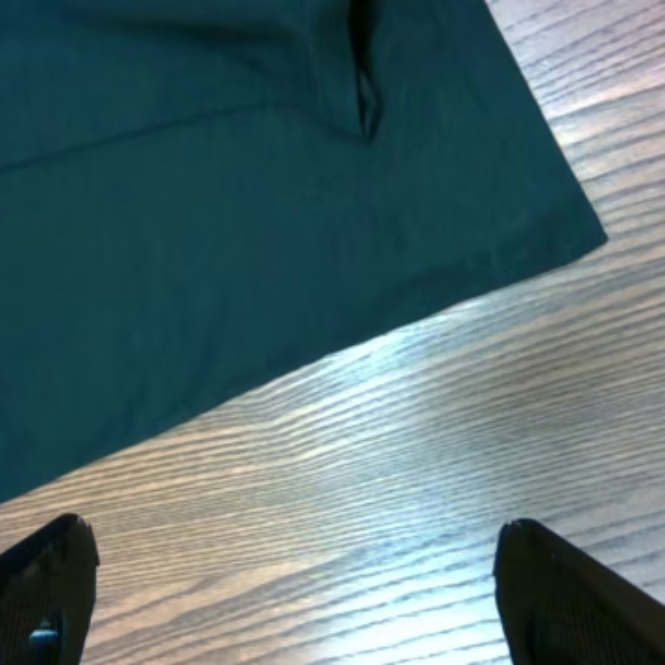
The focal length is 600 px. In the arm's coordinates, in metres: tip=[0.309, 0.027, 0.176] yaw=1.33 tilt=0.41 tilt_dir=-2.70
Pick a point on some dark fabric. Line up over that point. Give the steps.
Dark fabric: at (74, 205)
Going straight down, the gripper lands at: (404, 361)
Error right in the picture ≈ -0.172 m
Error up in the picture ≈ 0.074 m
Picture right, in the arm's axes = (cos(yaw), sin(yaw)) = (cos(1.33), sin(1.33)) = (0.238, 0.971)
Picture up, in the arm's axes = (-sin(yaw), cos(yaw)) = (-0.971, 0.238)
Move = error right × picture right + error up × picture up = -0.172 × (0.238, 0.971) + 0.074 × (-0.971, 0.238) = (-0.113, -0.149) m
New position = tip + move = (0.309, 0.027) + (-0.113, -0.149) = (0.196, -0.122) m
Distance to move = √((-0.113)² + (-0.149)²) = 0.187 m
Lined up before moving (within 0.02 m)? 0.187 ≥ 0.02, so no
